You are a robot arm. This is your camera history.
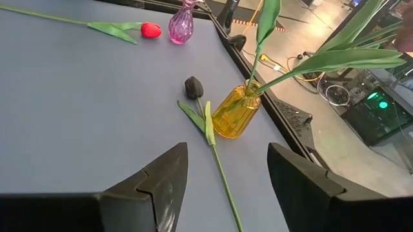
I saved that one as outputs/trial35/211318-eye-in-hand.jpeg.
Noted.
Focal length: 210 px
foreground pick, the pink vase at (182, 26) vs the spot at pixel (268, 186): the spot at pixel (268, 186)
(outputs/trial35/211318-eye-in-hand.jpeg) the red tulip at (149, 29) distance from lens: 18.9 inches
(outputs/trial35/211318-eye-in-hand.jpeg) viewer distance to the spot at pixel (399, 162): 91.1 inches
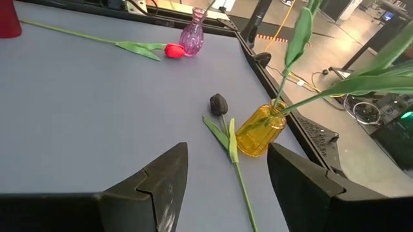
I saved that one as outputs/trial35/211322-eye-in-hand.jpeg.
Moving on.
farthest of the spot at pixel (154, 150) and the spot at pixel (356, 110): the spot at pixel (356, 110)
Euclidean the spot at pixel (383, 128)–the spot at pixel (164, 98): 110.0 inches
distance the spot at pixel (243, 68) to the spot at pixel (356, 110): 105.2 inches
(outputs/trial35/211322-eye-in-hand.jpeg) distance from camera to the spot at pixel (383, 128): 91.4 inches
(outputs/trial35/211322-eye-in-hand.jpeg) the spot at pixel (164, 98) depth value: 16.5 inches
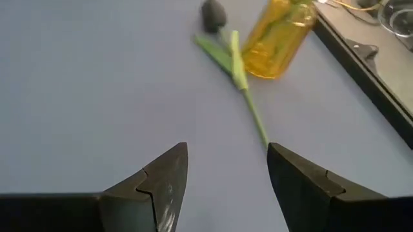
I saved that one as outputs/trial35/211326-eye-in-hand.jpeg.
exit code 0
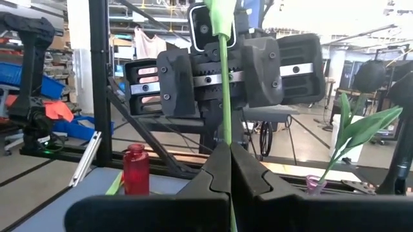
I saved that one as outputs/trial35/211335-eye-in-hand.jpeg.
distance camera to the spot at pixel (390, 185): 82.1 inches
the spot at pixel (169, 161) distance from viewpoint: 22.8 inches
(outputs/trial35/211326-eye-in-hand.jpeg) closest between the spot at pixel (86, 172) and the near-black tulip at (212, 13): the spot at pixel (86, 172)
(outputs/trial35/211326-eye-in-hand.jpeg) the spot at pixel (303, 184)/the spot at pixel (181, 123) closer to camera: the spot at pixel (303, 184)
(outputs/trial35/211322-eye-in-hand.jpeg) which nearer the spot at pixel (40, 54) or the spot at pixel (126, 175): the spot at pixel (126, 175)
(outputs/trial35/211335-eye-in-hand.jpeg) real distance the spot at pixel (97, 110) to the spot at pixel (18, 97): 10.0 inches
